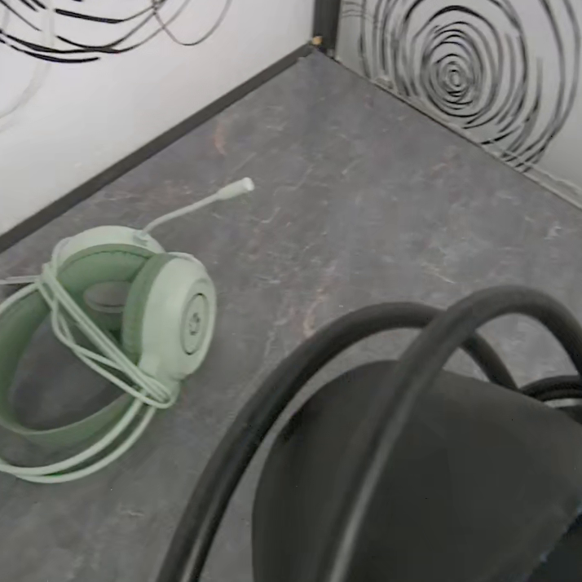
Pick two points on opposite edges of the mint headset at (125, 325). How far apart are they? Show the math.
Actual size ≈ 17.3 cm
Opposite edges: (27, 276), (200, 364)
Size in pixels = √((200 − 27)² + (364 − 276)²) = 194 px
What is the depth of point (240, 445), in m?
0.099
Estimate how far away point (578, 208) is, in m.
0.634
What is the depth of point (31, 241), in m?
0.586
